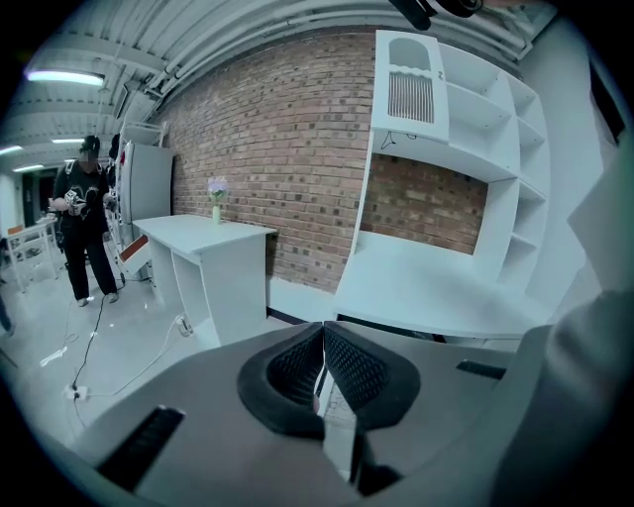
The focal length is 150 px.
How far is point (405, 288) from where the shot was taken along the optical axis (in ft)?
1.23

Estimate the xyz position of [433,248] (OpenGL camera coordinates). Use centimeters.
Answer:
(61.2, 1.3, -69.2)

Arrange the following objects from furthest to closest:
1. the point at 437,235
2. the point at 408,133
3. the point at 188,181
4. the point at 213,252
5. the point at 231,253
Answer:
the point at 188,181, the point at 437,235, the point at 231,253, the point at 213,252, the point at 408,133

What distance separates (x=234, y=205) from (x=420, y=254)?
133.7cm

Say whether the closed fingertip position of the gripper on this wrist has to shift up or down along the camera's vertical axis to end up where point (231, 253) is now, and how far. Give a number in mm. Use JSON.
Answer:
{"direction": "up", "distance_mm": 41}

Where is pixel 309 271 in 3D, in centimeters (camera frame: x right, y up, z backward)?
(-6.9, -14.9, -103.5)

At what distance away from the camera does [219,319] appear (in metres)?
0.65

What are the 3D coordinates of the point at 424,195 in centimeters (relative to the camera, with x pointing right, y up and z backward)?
(58.8, 30.8, -71.1)

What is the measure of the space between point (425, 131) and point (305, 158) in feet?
2.21

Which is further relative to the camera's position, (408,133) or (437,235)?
(437,235)

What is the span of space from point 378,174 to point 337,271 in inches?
25.42

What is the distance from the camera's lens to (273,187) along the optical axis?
0.95m

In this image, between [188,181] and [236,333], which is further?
[188,181]

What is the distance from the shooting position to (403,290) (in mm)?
363

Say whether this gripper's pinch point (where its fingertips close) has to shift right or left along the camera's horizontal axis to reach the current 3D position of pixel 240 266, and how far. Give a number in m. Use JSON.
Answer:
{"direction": "left", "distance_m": 0.440}

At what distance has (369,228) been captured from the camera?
849mm

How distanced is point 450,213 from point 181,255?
142.9 centimetres

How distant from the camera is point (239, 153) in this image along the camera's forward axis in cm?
95.7

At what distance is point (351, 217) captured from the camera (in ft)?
2.84

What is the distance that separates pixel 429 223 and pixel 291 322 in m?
1.21

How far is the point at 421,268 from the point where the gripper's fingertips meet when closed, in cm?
61.5

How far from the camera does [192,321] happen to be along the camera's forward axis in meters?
0.79

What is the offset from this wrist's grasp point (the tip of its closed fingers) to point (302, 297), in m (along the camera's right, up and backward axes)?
(-0.133, -0.296, -0.965)

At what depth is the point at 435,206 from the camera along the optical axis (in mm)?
707

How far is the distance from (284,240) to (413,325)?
919 millimetres

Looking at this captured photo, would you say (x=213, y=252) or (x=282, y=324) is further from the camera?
(x=282, y=324)

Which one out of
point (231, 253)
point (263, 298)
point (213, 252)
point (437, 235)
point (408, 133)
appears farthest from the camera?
point (263, 298)
